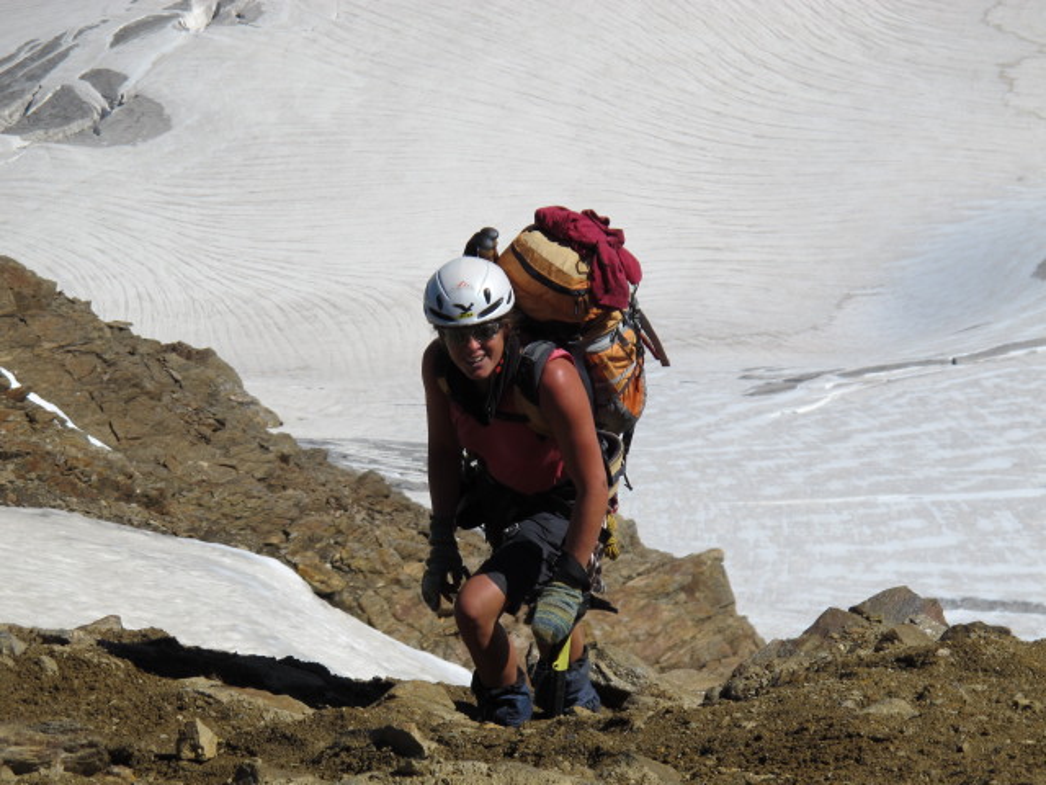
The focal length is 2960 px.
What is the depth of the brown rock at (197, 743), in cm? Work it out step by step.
Edge pixels: (197, 718), (197, 762)
Real size ≈ 15.0 cm
Size in pixels = 762 − 718 = 44 px
Depth = focal length × real size ÷ size in pixels = 2960 × 15.0 ÷ 44 = 1009.1 cm
